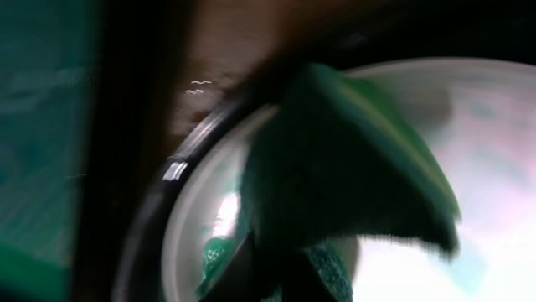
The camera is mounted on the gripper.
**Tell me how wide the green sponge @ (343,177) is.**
0.074 m, roughly.

